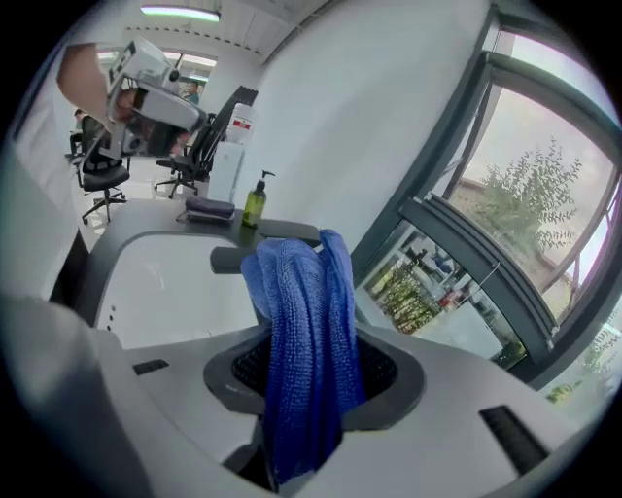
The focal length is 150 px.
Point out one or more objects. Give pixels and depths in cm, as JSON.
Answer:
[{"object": "faucet", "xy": [228, 258], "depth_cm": 18.2}]

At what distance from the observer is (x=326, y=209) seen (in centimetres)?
48.3

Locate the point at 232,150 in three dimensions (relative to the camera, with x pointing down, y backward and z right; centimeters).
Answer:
(-109.6, -130.4, -88.9)

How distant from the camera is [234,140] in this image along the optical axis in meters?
1.30

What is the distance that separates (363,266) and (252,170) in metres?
1.13

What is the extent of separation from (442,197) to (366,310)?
30.10 inches

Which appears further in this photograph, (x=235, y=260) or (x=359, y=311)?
(x=359, y=311)

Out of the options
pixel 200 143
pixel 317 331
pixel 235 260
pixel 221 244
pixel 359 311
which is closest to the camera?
pixel 317 331

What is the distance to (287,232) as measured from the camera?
0.628 ft

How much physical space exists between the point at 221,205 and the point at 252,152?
110.4 centimetres

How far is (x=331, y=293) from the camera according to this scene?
94 mm

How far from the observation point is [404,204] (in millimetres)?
473

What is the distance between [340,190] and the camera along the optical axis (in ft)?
1.46

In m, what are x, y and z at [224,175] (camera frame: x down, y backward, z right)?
(-0.852, -1.416, -1.013)

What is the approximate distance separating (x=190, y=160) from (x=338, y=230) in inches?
87.69

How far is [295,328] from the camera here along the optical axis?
0.258 ft

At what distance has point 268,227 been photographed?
187 mm

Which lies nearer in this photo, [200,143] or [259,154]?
[259,154]
